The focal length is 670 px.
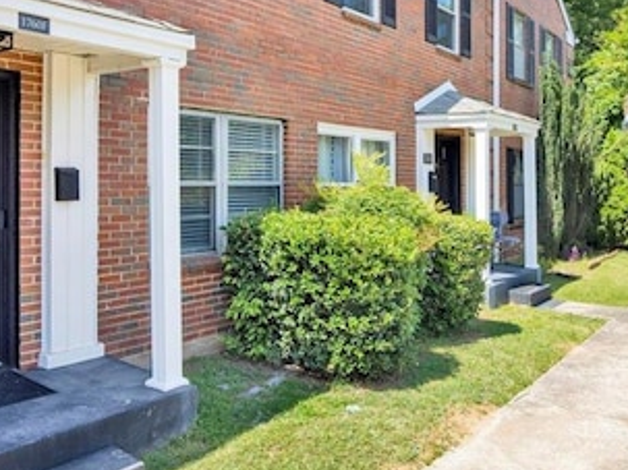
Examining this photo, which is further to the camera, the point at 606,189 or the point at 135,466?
the point at 606,189

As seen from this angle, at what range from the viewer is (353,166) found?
29.0 ft

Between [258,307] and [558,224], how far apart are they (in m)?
9.05

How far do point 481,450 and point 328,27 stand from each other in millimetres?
5381

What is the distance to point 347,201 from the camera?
23.7 ft

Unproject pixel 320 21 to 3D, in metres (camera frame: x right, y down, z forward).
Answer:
(0.08, -2.66, 8.04)

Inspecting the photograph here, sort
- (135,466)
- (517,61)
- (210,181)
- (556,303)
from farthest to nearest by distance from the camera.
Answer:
(517,61) → (556,303) → (210,181) → (135,466)

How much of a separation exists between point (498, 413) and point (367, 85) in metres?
4.98

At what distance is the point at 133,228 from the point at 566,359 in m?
4.72

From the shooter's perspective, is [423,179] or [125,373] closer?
[125,373]

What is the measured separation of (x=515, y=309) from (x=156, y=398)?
20.7 feet

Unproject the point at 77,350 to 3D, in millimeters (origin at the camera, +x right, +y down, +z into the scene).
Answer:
(-1885, 906, 5457)

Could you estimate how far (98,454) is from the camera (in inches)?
166

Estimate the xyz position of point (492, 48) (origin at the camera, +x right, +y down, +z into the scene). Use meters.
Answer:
(3.61, -3.79, 13.10)

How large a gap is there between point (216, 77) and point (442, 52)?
573 cm

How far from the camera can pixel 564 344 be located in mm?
7809

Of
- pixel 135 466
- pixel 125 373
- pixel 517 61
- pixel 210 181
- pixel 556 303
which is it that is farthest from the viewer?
pixel 517 61

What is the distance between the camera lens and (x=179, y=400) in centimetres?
482

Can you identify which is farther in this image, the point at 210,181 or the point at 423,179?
the point at 423,179

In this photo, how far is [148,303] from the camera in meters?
6.04

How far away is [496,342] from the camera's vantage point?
7.69 meters

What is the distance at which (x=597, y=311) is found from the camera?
9830mm

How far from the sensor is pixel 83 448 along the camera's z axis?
13.8 feet
